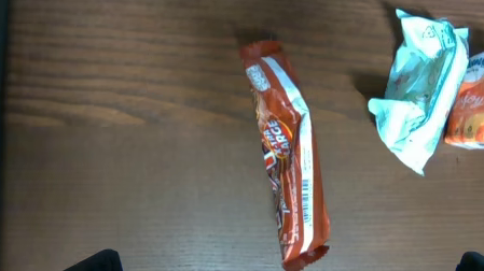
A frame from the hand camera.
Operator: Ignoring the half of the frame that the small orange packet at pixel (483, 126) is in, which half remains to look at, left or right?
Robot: left
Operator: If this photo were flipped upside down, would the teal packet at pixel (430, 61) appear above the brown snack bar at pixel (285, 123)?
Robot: no
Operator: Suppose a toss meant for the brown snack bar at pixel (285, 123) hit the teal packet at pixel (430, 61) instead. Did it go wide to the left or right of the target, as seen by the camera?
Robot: right
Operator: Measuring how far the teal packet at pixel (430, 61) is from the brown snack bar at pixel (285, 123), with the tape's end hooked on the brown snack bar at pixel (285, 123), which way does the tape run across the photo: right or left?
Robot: right
